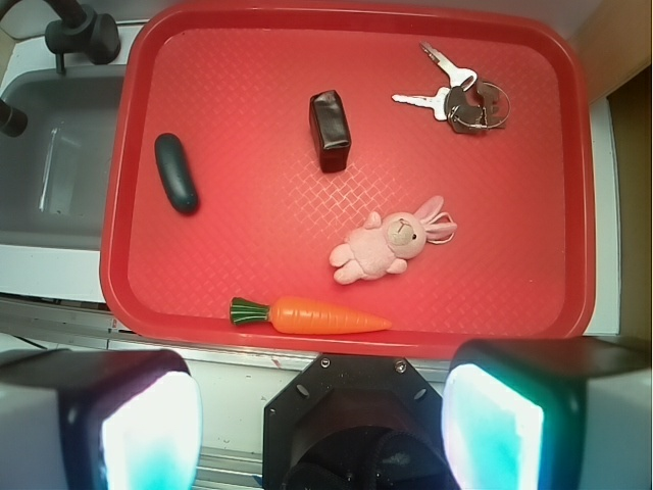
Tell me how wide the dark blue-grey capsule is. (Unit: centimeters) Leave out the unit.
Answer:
2.3
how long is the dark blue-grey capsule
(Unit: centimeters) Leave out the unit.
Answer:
7.1
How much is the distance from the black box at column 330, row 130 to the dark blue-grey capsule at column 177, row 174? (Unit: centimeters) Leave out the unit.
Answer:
12.9
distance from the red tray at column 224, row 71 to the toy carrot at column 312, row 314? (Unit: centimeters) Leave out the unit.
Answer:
23.0
